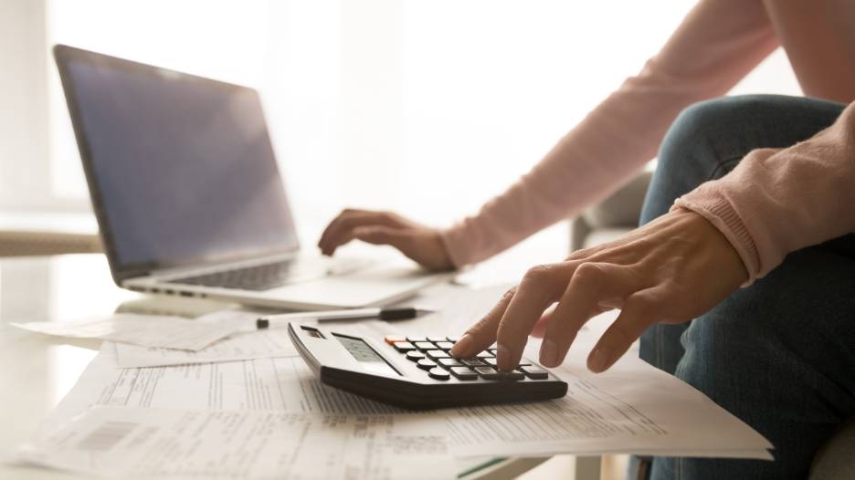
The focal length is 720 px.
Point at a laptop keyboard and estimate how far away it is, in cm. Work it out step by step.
Position in the image: (276, 273)
Edges: (170, 282), (369, 262)
Span in the image = sqrt((369 - 170)^2 + (282 - 262)^2) = 200 px
Actual span: about 18.5 cm
Depth = focal length * actual span / span in the image = 720 * 18.5 / 200 = 66.6 cm
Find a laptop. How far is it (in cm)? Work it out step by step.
Position in the image: (202, 193)
Edges: (54, 53), (355, 307)
Span in the image = sqrt((355 - 54)^2 + (307 - 53)^2) = 394 px
Actual span: about 36.2 cm
Depth = focal length * actual span / span in the image = 720 * 36.2 / 394 = 66.2 cm
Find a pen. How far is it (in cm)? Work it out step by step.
Position in the image: (347, 316)
Edges: (256, 321), (431, 310)
Span in the image = sqrt((431 - 256)^2 + (321 - 310)^2) = 175 px
Actual span: about 12.6 cm
Depth = focal length * actual span / span in the image = 720 * 12.6 / 175 = 51.8 cm
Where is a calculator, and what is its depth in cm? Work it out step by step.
Position in the image: (419, 371)
Edges: (296, 347), (564, 393)
Span in the image = sqrt((564 - 296)^2 + (393 - 347)^2) = 272 px
Actual span: about 13.0 cm
Depth = focal length * actual span / span in the image = 720 * 13.0 / 272 = 34.4 cm
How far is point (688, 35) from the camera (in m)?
0.62
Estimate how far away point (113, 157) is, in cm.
59.4
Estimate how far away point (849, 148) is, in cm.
39.0
